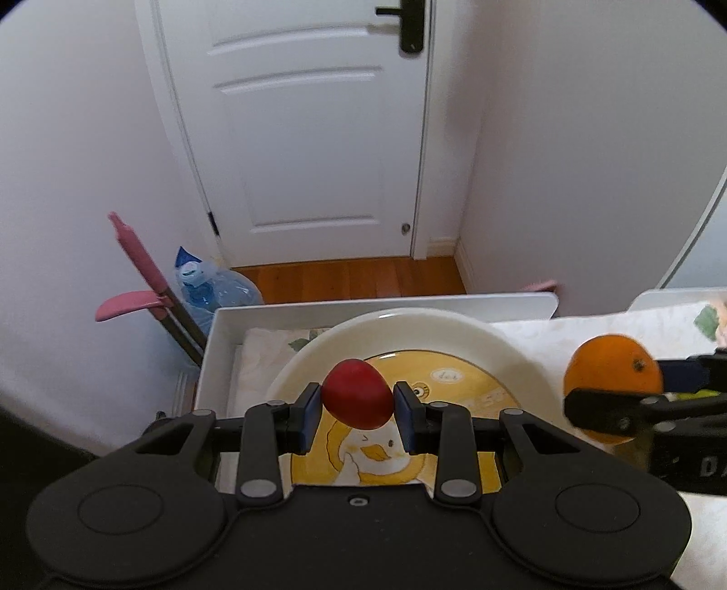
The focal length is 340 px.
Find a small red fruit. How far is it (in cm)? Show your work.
Location: (357, 396)
Opposite edges: (331, 370), (384, 423)
Size in the image = √((384 - 331)² + (423 - 370)²) = 75 px
True size ≈ 3.3 cm
Distance = focal length · true size / size in the image = 340 · 3.3 / 75 = 15.0 cm
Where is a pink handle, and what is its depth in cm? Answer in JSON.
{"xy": [127, 238], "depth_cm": 27.3}
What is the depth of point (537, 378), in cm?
20.4
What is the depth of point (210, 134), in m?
0.881
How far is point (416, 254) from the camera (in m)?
1.360
